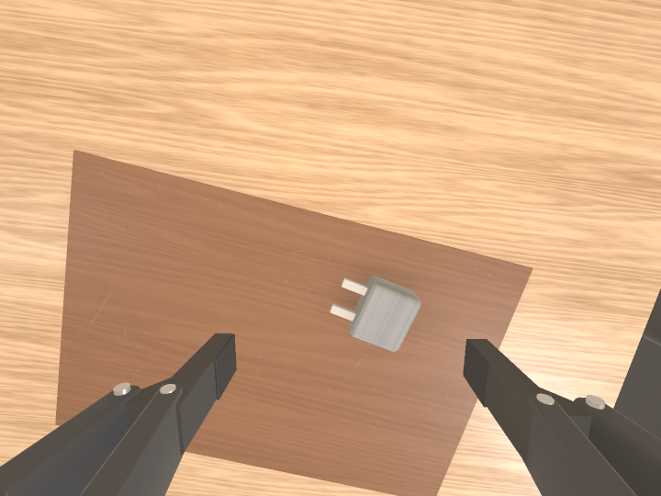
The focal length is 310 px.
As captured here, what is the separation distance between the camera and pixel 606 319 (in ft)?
0.820

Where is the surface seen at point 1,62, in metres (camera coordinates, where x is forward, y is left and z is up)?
(0.208, 0.220, 0.123)

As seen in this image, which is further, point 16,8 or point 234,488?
point 234,488

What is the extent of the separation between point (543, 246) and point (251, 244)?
0.725ft

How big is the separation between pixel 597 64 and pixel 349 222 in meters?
0.195

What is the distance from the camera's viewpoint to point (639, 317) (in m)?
0.250

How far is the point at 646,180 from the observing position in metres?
0.225

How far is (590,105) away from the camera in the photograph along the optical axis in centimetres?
21.4

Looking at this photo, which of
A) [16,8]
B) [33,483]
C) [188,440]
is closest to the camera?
[33,483]

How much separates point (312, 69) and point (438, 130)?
0.096 m

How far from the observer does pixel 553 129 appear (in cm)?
21.7

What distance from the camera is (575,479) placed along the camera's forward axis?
0.075m

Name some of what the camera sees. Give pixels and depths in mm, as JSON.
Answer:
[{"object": "charger", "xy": [380, 311], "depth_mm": 221}]

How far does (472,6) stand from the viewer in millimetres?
200

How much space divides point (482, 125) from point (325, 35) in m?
0.122

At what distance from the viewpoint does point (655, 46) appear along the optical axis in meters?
0.205

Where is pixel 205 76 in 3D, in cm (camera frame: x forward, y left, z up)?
(21.0, 8.4, 11.5)

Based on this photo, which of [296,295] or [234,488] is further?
[234,488]
